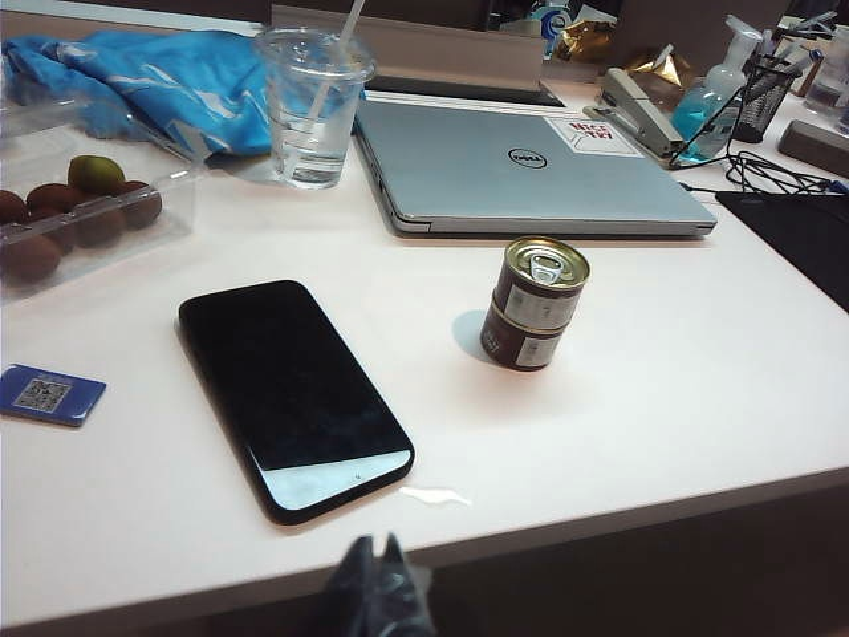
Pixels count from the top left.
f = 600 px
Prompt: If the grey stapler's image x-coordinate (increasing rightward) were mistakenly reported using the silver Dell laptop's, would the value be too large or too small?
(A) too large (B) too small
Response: B

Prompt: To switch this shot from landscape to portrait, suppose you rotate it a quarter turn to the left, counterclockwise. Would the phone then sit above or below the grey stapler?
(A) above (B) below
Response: B

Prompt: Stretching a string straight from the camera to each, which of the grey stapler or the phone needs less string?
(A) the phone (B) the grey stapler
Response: A

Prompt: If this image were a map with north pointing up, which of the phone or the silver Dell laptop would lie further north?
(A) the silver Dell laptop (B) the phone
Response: A

